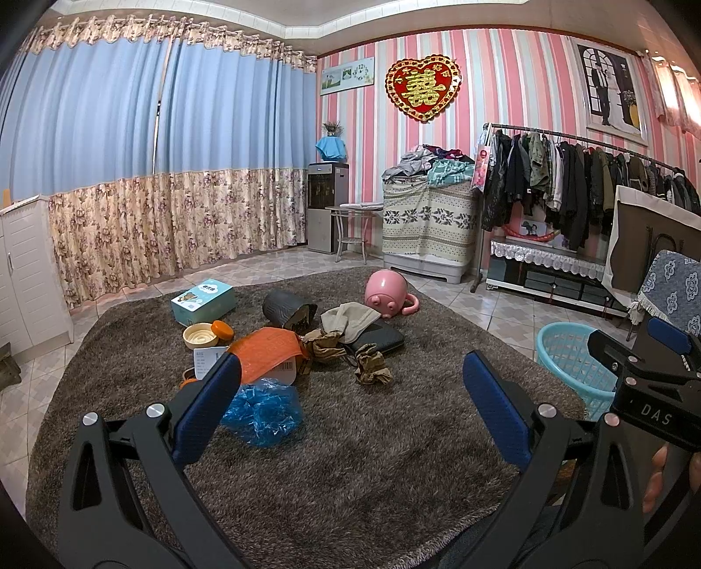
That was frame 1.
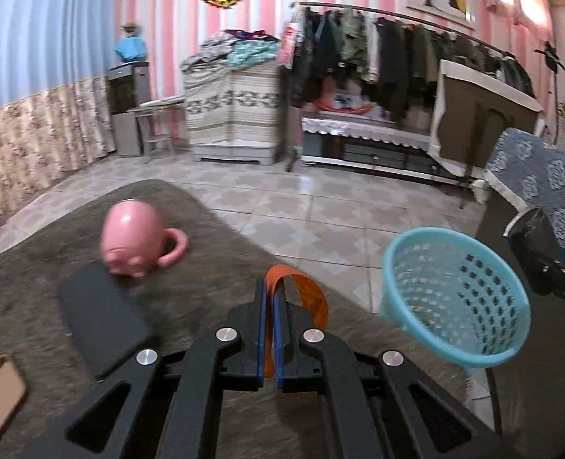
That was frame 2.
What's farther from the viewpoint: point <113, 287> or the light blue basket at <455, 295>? The light blue basket at <455, 295>, it's more distant.
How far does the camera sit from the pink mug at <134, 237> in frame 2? Approximately 0.24m.
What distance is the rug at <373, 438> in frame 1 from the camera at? About 0.24m from the camera.
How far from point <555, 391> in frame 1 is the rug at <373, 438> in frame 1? Roughly 0.26m.
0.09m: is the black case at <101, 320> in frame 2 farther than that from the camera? yes
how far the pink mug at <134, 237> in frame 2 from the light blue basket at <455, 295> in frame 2 Straight line: 0.51m.
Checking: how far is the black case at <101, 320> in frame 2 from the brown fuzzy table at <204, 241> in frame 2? Looks like 0.16m.
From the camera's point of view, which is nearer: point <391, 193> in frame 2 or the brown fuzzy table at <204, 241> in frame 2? The brown fuzzy table at <204, 241> in frame 2 is closest.
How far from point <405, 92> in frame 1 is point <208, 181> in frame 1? My estimate is 2.16m.
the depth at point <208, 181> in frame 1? Maybe 2.17m.
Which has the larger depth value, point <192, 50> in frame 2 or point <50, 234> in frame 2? Point <192, 50> in frame 2 lies farther out.
